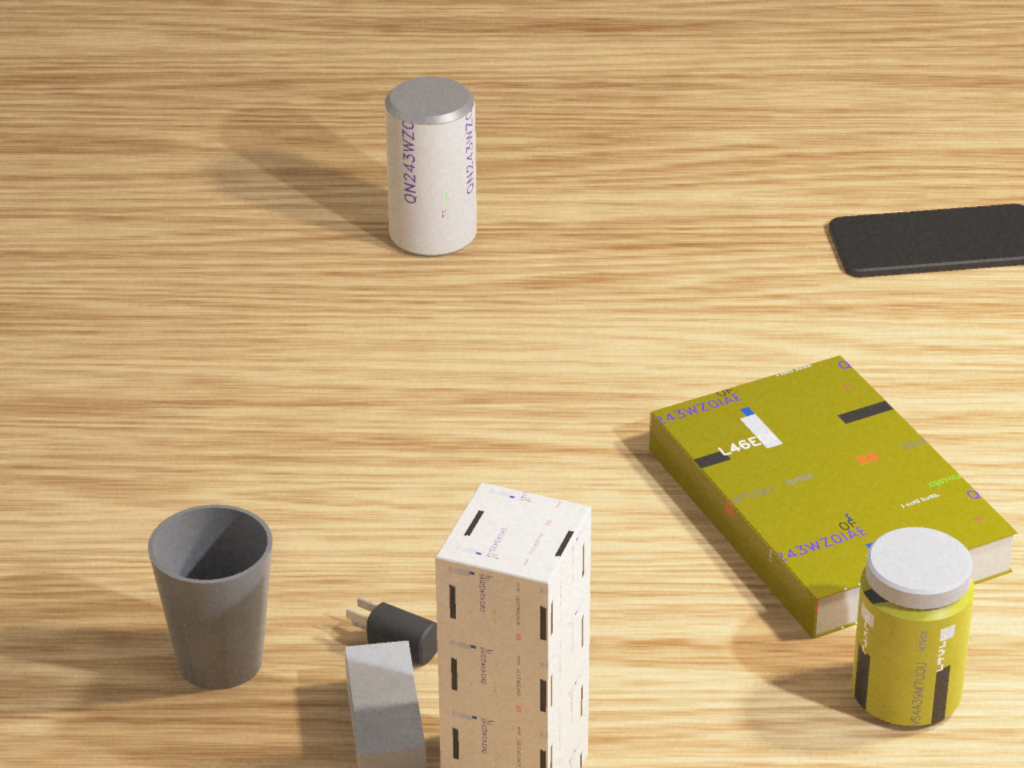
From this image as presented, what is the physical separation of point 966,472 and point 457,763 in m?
0.469

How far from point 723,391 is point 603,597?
0.657 feet

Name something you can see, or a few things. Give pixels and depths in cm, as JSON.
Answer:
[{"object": "plug", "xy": [397, 629], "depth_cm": 179.3}, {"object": "box", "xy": [514, 632], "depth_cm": 160.1}]

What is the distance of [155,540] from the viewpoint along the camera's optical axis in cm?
175.7

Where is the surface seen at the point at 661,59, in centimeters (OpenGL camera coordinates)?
(12.4, 27.0, -241.4)

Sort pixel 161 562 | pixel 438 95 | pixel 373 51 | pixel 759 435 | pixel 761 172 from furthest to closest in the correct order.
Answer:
pixel 373 51
pixel 761 172
pixel 438 95
pixel 759 435
pixel 161 562

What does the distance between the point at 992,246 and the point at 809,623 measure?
0.464 meters

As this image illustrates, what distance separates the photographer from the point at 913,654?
5.624ft

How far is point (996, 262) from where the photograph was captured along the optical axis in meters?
2.155

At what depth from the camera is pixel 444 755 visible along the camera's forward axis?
1.675 m

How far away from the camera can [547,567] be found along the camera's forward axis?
5.188ft

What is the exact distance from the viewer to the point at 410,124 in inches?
82.90

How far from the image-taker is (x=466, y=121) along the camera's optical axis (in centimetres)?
211.7

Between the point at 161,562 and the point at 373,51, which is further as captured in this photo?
the point at 373,51

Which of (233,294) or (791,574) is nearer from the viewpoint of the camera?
(791,574)

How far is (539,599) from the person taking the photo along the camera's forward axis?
1.580 metres

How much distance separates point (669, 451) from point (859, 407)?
0.134 meters

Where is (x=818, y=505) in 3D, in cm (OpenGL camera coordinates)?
(19.8, -7.9, -187.7)
